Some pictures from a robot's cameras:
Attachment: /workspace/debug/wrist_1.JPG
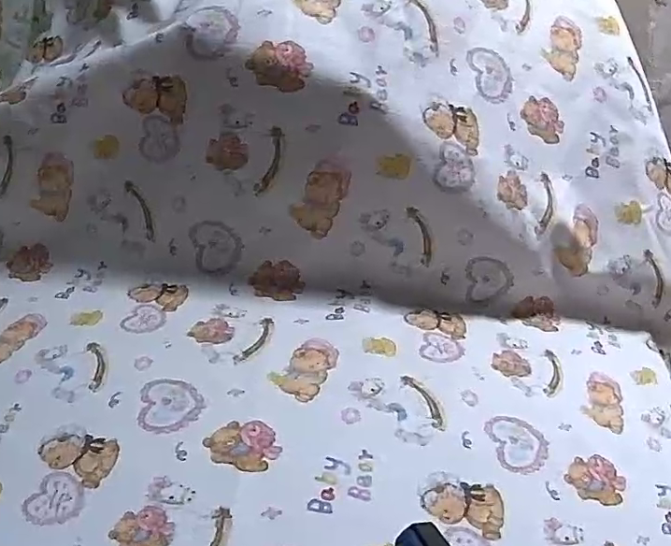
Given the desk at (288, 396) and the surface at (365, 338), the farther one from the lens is the surface at (365, 338).
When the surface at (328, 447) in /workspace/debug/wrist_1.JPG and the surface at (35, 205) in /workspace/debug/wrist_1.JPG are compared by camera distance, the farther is the surface at (35, 205) in /workspace/debug/wrist_1.JPG.
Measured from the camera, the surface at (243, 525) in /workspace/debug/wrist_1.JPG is 202 millimeters away.
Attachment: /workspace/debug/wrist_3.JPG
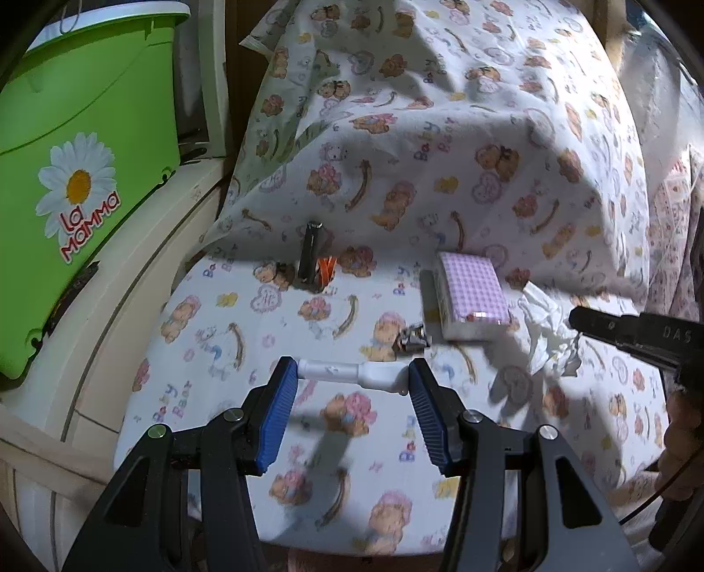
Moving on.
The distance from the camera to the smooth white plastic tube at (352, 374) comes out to 124 millimeters.
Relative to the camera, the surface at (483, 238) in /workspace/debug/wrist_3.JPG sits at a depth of 213 millimeters.
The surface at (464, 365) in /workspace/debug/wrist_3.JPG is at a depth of 182 millimeters.
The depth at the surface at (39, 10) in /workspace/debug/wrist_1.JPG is 426 millimeters.
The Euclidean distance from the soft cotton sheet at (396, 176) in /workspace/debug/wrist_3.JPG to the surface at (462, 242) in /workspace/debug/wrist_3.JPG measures 86 millimeters.
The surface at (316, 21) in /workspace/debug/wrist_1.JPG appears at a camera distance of 303 millimeters.
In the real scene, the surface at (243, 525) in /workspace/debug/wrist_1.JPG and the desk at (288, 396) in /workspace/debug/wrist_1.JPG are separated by 77 millimeters, point to point.
